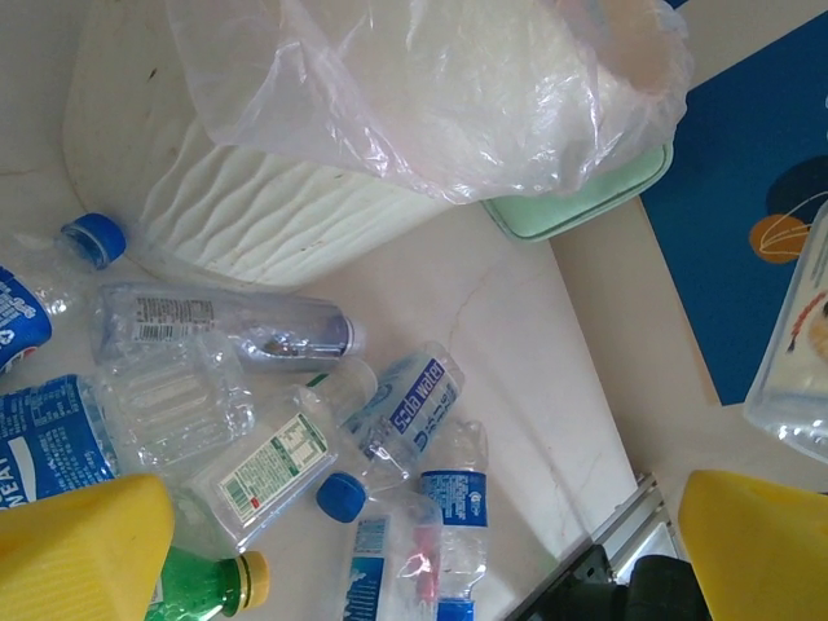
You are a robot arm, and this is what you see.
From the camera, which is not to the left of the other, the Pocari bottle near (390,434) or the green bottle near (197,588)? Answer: the Pocari bottle
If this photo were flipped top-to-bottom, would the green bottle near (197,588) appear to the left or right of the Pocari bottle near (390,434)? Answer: left
